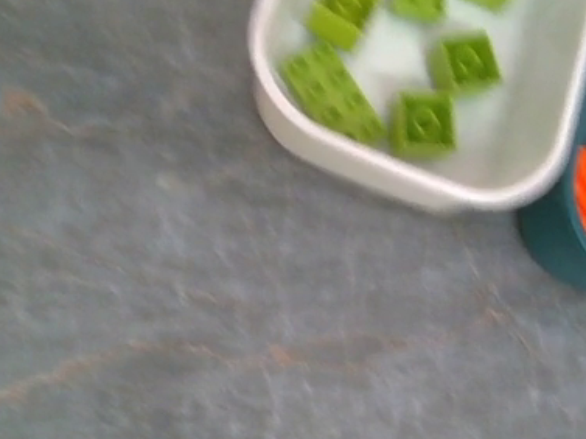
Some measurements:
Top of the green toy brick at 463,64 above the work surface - 2.9 centimetres
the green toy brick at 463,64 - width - 3.8 centimetres
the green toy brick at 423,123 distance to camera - 33.2 centimetres
